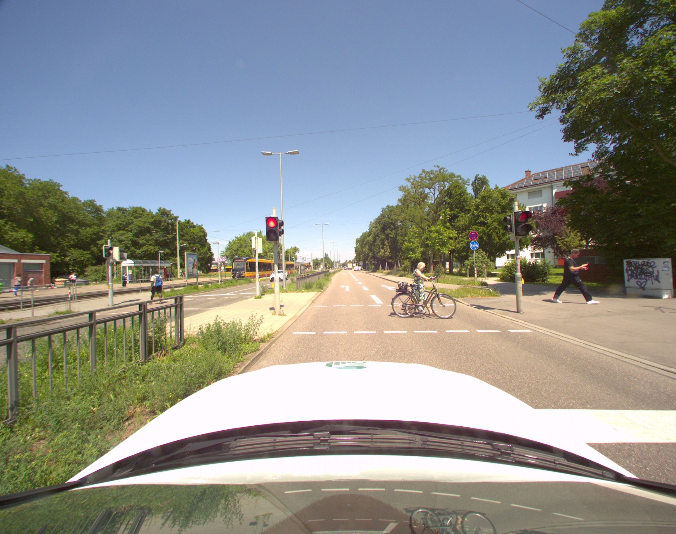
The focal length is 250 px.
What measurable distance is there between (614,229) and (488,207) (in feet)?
63.7

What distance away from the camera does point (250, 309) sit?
28.9 feet

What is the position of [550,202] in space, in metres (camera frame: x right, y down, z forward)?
(34.91, -10.47, 42.57)

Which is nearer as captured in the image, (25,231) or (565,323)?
(565,323)

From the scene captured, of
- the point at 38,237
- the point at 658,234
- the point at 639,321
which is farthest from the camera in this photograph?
the point at 38,237

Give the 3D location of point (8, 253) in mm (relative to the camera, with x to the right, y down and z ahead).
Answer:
(-28222, -973, 21336)

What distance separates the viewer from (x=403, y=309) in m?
7.66

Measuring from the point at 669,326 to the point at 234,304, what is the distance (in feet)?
42.5

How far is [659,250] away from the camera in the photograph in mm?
10293

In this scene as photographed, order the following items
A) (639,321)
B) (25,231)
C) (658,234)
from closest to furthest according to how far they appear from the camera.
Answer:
(639,321)
(658,234)
(25,231)

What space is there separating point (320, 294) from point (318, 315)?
19.8 feet

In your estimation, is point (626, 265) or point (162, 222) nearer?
point (626, 265)

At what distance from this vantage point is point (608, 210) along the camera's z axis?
35.8 feet

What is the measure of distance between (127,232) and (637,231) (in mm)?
70780

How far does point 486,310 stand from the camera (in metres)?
8.36

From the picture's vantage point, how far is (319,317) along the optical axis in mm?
7668

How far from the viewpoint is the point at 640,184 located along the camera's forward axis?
1119 cm

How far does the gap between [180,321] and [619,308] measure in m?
11.2

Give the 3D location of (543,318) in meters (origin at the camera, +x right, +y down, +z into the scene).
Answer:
(5.36, 1.40, 6.74)

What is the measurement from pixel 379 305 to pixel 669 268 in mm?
11352

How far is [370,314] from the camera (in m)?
7.84

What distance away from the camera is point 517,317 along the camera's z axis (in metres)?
7.09

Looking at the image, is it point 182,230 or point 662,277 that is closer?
point 662,277
